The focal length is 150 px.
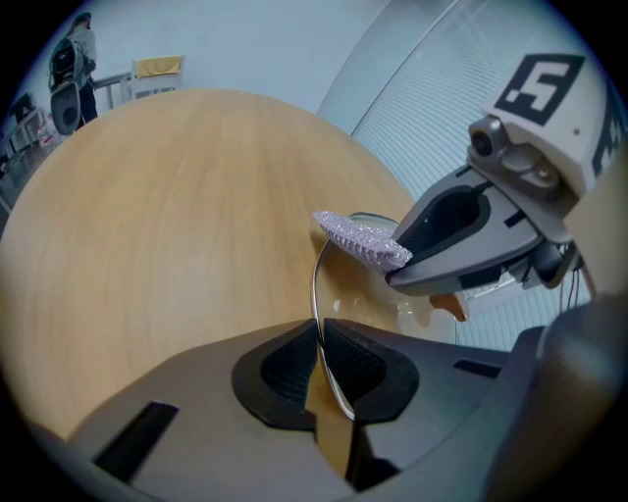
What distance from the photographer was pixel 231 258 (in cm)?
12.9

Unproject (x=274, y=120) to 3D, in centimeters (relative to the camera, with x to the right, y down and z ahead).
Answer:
(-11.2, -34.4, 31.7)

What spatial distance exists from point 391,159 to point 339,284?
67.8cm

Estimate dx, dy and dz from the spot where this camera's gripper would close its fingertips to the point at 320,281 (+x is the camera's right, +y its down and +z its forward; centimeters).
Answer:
(-0.4, -1.7, 4.8)

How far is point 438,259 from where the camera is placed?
85 millimetres

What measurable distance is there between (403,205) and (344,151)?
9.53 inches

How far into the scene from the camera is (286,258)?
0.508 feet

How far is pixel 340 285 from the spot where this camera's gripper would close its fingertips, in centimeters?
6.2

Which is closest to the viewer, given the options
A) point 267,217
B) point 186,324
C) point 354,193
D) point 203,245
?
point 186,324

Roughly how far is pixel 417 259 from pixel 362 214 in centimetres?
17.5

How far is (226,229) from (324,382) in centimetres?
18.6

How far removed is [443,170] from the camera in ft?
1.22

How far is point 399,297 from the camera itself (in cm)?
20.2

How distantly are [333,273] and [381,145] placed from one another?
2.495 ft

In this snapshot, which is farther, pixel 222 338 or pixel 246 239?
pixel 246 239

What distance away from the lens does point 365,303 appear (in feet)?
0.56

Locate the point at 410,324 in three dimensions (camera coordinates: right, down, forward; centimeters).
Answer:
(14.1, 11.3, 18.6)

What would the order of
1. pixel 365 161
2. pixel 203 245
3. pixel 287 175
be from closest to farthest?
pixel 203 245 → pixel 287 175 → pixel 365 161

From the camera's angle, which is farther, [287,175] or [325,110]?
[325,110]

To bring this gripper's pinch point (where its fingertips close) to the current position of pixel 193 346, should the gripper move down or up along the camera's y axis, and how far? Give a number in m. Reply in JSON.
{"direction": "down", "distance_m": 0.023}

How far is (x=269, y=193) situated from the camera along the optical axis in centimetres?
18.7

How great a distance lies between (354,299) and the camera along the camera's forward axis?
0.17m

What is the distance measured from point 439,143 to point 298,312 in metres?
0.66

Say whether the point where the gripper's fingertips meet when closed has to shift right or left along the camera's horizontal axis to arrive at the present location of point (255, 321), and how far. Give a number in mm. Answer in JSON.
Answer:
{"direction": "left", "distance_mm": 60}

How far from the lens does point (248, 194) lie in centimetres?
17.1

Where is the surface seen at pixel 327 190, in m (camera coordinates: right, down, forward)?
(0.019, -0.101, 0.248)

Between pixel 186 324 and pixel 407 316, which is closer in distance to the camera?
pixel 186 324
